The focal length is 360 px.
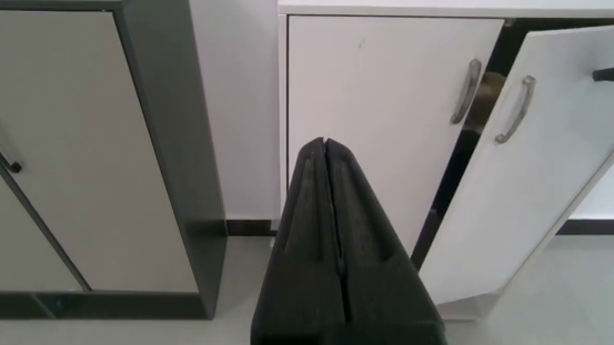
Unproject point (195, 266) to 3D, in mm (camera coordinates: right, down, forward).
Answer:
(-200, 170, 648)

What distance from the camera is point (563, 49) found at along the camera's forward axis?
15.10 inches

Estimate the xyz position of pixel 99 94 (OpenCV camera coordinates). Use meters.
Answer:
(-0.239, -0.090, 0.406)

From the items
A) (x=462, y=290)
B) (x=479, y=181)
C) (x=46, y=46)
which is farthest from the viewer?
(x=462, y=290)

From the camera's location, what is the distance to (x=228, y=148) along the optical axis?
0.765 metres

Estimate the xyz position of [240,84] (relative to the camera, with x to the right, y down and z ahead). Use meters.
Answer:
(-0.125, -0.164, 0.670)

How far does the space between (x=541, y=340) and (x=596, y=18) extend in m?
0.699

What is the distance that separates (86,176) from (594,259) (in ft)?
3.774

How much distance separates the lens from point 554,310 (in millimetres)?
848

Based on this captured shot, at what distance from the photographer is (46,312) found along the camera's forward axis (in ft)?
2.401

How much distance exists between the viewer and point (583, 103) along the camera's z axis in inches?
17.09

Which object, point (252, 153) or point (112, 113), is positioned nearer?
point (112, 113)

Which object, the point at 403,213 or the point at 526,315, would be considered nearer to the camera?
the point at 403,213

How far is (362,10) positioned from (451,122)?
0.181 metres

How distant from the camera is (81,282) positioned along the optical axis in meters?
0.657

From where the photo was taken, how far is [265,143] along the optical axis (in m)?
0.760

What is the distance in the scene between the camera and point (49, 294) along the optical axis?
714 mm

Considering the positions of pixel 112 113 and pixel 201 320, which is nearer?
pixel 112 113

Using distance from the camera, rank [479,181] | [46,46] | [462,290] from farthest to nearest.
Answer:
[462,290]
[479,181]
[46,46]

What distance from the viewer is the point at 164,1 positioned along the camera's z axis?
0.464 m

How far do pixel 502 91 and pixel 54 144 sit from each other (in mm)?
546

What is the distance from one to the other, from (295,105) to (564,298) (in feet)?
2.780

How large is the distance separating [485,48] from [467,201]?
0.234 m
